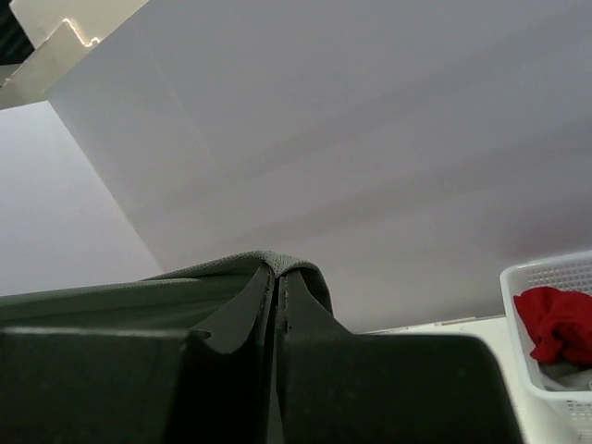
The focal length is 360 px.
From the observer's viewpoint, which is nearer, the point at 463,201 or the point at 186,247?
the point at 463,201

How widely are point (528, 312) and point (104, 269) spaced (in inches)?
40.85

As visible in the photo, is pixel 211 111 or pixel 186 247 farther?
pixel 186 247

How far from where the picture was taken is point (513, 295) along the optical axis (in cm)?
73.6

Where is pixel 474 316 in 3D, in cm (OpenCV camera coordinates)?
(43.6, 21.9, 88.2)

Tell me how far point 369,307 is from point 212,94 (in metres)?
0.668

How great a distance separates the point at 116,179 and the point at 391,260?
81.5cm

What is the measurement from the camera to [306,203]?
35.22 inches

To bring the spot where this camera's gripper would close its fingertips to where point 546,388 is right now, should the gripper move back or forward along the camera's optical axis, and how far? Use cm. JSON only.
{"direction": "forward", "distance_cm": 43.4}

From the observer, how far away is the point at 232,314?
0.291 feet

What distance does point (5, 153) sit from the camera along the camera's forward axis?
88.4cm

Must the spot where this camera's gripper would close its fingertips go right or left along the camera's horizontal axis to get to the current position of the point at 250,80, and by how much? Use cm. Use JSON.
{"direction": "left", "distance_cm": 9.5}

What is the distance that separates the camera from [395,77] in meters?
0.698

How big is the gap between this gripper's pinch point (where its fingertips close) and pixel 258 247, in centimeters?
86.5

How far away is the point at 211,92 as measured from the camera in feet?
2.736

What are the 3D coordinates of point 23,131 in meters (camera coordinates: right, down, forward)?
(-0.709, -0.249, 0.930)

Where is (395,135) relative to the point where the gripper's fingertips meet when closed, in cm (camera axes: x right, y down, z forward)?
(21.2, -20.8, 60.2)

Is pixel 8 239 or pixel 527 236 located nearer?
pixel 527 236

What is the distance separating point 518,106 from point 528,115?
2.5cm

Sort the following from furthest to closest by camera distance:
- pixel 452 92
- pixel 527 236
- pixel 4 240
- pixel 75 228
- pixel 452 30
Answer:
pixel 75 228 → pixel 4 240 → pixel 527 236 → pixel 452 92 → pixel 452 30

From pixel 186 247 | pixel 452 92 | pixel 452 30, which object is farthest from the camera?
pixel 186 247

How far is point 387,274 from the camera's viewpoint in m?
0.912

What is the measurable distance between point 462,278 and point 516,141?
332mm

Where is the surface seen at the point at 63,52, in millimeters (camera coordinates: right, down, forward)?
(-656, -494, 1008)

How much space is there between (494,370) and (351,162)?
800 mm

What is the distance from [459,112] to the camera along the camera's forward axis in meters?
0.692

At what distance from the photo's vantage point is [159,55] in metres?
0.831
